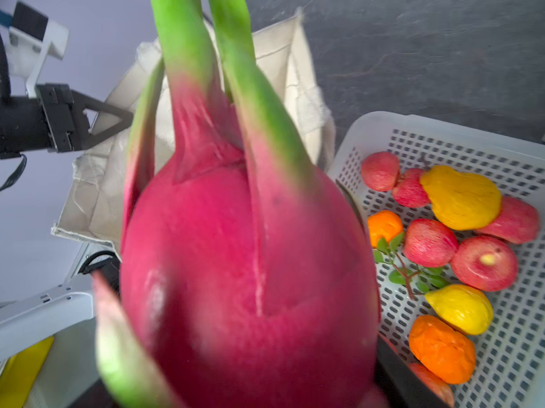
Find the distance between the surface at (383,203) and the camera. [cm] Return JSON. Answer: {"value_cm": 39.1}
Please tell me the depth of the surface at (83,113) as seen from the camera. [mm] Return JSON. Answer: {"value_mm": 258}
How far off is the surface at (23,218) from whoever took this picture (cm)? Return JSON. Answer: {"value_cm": 50.8}
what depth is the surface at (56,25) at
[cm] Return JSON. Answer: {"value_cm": 24.1}
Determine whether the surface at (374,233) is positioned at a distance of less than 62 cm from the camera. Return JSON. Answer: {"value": true}
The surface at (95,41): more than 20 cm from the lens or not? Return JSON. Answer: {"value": true}
